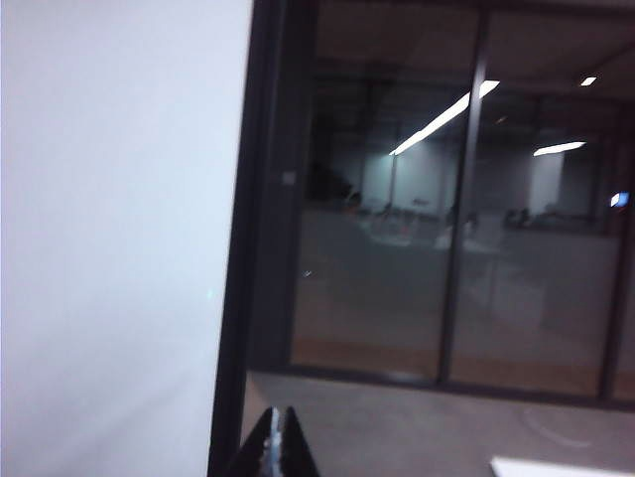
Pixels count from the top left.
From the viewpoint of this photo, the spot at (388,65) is one hundred seventy-nine centimetres away.
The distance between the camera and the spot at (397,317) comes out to one hundred eighty-seven centimetres.
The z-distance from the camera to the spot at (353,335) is one hundred eighty-eight centimetres.
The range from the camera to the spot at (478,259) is one hundred eighty-three centimetres.
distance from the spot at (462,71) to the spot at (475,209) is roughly fifty-four centimetres
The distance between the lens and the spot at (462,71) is one hundred seventy-eight centimetres.
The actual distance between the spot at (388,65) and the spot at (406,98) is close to fifteen centimetres.
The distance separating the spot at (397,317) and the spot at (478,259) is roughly forty centimetres.
